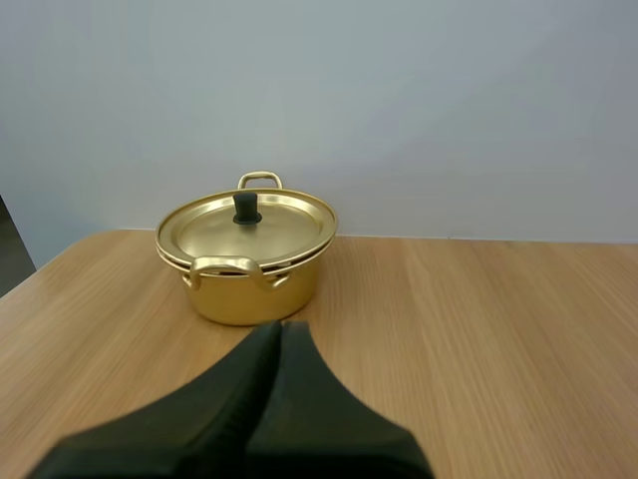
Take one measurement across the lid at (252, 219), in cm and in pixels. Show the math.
Physical size ≈ 16.3 cm
Opposite edges: (166, 217), (335, 221)
Size in pixels = √((335 - 166)² + (221 - 217)²) = 169 px
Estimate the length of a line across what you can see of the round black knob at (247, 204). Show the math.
Physical size ≈ 3.0 cm
Opposite edges: (247, 192), (247, 224)
Size in pixels = 224 - 192 = 32 px
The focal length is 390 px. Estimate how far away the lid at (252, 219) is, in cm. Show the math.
Distance = focal length · physical size / size in pixels = 390 · 16.3 / 169 = 37.6 cm
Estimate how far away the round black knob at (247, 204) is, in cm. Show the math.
Distance = focal length · physical size / size in pixels = 390 · 3.0 / 32 = 36.6 cm
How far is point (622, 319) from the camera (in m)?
0.352
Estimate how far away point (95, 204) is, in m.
0.515
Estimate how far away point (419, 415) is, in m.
0.267
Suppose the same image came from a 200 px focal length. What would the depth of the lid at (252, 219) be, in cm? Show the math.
Distance = focal length · physical size / size in pixels = 200 · 16.3 / 169 = 19.3 cm
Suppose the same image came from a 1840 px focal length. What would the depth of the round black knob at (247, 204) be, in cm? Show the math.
Distance = focal length · physical size / size in pixels = 1840 · 3.0 / 32 = 172.5 cm
